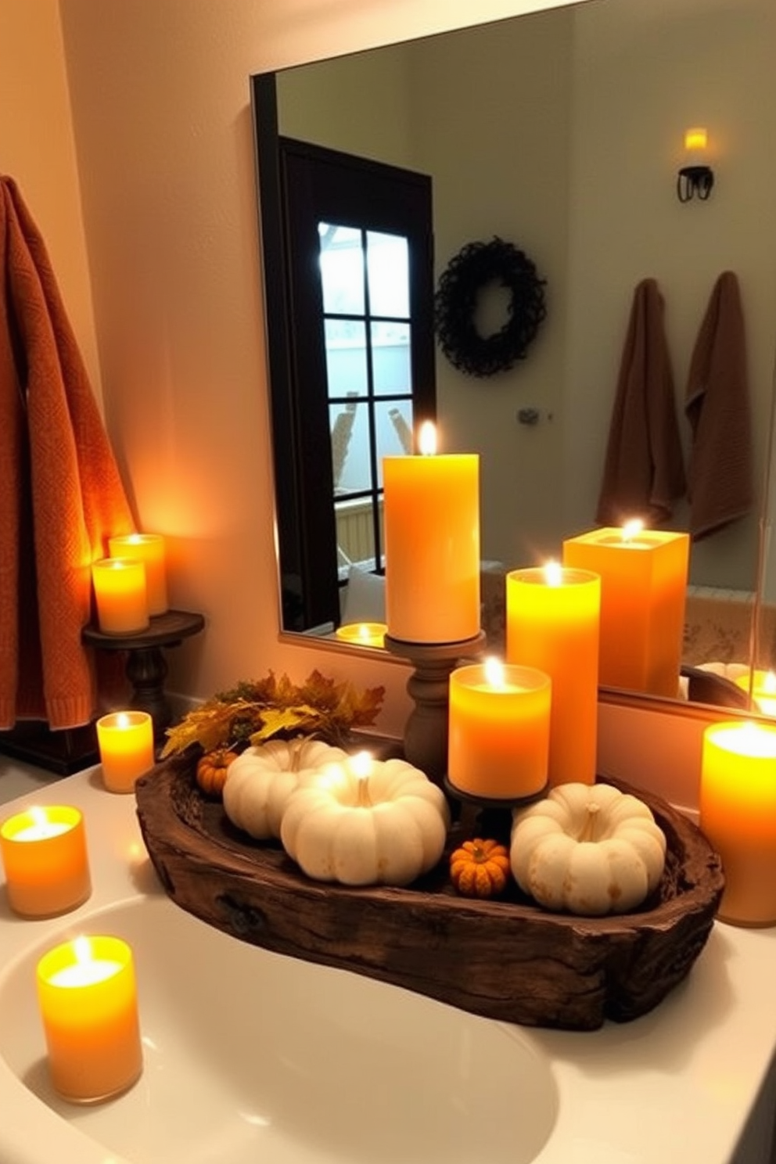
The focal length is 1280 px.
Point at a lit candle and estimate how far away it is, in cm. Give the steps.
Position in the image: (432, 544)
Edges: (432, 425), (434, 641)
Apparent size = √((434 − 432)² + (641 − 425)²) = 216 px
Actual size ≈ 17.3 cm
Distance = focal length × actual size ÷ apparent size = 1280 × 17.3 ÷ 216 = 102.5 cm
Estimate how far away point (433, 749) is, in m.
1.06
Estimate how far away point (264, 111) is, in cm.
120.1
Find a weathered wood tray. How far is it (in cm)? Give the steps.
Position in the image: (439, 918)
Edges: (155, 867), (690, 965)
Apparent size = √((690 − 155)² + (965 − 867)²) = 544 px
Actual size ≈ 38.5 cm
Distance = focal length × actual size ÷ apparent size = 1280 × 38.5 ÷ 544 = 90.6 cm
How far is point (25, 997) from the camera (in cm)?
97.0
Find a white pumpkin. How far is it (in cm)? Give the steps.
Position in the image: (367, 823)
Edges: (281, 829), (449, 818)
Apparent size = √((449 − 281)² + (829 − 818)²) = 168 px
Actual size ≈ 12.5 cm
Distance = focal length × actual size ÷ apparent size = 1280 × 12.5 ÷ 168 = 95.2 cm
